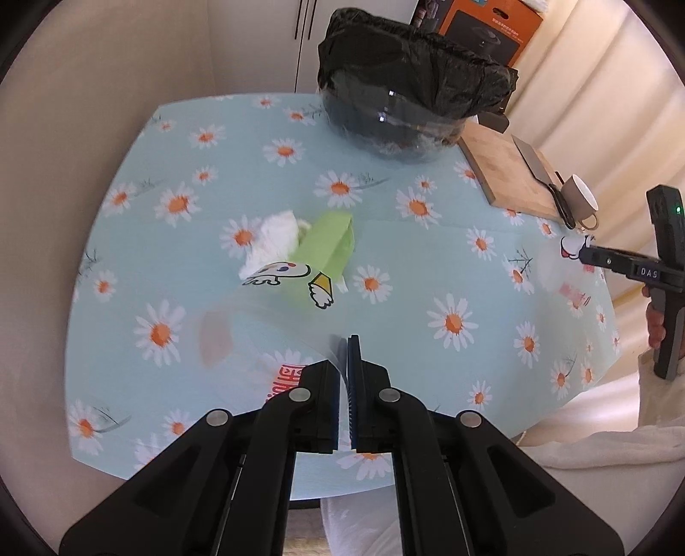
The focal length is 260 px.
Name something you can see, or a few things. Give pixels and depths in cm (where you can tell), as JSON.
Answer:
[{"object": "daisy tablecloth", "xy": [171, 257], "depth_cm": 24.0}, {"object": "green paper wrapper", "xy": [330, 250], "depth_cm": 20.3}, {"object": "crumpled white tissue", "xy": [274, 240], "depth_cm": 21.7}, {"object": "black bag", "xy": [407, 116], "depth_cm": 27.2}, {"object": "clear plastic cup", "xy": [274, 308]}]

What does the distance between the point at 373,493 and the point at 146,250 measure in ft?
1.135

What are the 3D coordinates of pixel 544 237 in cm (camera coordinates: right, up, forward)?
(37.7, 7.7, 38.2)

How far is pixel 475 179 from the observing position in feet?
1.290

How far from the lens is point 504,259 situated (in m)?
0.330

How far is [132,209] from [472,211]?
0.477m

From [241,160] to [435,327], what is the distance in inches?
12.48

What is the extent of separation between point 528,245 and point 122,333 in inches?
22.48

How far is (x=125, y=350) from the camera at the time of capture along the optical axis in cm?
19.0

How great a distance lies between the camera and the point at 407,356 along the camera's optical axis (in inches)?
9.75

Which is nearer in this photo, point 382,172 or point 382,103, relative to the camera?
point 382,103

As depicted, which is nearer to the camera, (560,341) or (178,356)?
(178,356)

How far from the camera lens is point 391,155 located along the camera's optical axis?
0.356m

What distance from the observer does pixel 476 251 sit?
0.323m

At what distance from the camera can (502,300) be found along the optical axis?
0.983 feet

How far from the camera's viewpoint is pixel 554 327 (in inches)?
11.99

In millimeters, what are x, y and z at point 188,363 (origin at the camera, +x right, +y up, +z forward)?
(-141, -78, 204)

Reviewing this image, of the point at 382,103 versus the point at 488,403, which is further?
the point at 382,103
